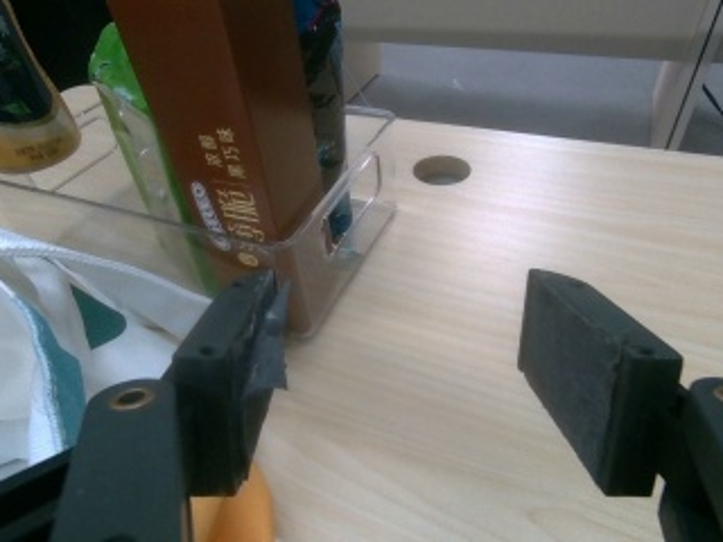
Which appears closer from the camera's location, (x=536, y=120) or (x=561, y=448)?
(x=561, y=448)

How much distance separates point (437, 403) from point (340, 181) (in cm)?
13.5

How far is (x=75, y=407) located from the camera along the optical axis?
0.436ft

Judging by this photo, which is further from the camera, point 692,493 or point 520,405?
point 520,405

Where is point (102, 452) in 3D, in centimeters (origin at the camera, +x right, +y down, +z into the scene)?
(-2.9, 2.1, 5.5)

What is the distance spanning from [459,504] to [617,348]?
0.577 ft

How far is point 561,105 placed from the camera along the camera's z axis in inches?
73.49

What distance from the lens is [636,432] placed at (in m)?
0.071

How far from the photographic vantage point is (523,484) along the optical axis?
22.3cm

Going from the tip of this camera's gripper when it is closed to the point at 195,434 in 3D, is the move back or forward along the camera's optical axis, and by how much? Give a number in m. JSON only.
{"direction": "back", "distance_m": 0.041}

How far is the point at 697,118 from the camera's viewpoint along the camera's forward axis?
1672mm

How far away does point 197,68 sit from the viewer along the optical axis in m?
0.196

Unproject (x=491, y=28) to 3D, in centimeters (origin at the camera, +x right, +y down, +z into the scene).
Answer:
(36.8, -68.8, 139.0)

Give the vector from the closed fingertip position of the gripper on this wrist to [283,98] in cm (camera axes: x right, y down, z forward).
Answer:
(-4.3, -8.5, 11.1)

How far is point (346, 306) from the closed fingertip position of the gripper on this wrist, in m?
0.205

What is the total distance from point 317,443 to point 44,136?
9.66 inches

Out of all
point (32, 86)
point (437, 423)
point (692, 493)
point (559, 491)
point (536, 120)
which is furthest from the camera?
point (536, 120)

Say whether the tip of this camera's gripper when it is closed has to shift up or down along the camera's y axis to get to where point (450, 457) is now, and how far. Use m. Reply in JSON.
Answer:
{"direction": "down", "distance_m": 0.083}

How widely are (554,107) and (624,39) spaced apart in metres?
0.575

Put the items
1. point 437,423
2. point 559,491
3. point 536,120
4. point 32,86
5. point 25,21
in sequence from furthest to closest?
point 536,120
point 25,21
point 32,86
point 437,423
point 559,491

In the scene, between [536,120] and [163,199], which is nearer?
[163,199]

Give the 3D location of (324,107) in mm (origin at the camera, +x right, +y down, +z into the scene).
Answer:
(-21, -91, 274)

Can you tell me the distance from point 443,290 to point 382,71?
2133mm

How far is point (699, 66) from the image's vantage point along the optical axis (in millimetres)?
1283

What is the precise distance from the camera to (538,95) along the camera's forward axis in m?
1.934

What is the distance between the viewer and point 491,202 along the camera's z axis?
38.6 cm

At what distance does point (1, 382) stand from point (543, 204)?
0.380 meters
